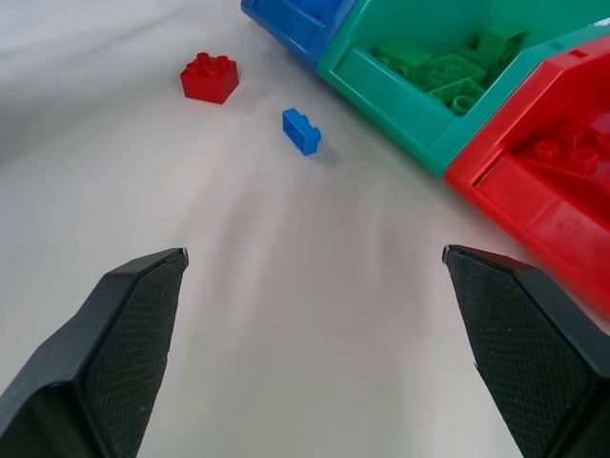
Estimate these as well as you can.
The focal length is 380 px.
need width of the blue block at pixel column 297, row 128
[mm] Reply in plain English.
The estimated width of the blue block at pixel column 297, row 128 is 16 millimetres.
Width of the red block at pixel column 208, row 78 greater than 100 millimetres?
No
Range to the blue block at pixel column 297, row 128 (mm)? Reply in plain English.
The estimated depth of the blue block at pixel column 297, row 128 from the camera is 232 millimetres.
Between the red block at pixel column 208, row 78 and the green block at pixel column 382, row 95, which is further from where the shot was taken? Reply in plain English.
In this photo, of the green block at pixel column 382, row 95 and the red block at pixel column 208, row 78, the more distant one is the red block.
